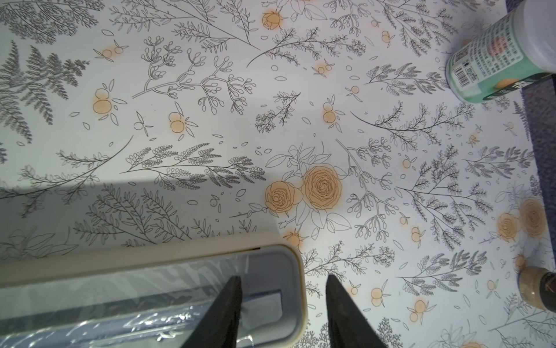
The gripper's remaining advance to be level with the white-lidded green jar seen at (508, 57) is 15 centimeters.
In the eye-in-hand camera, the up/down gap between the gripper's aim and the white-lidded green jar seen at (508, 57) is 10 centimeters up.
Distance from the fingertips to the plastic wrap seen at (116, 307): 8 centimeters.
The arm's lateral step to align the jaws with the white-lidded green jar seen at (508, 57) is 21 centimeters right.
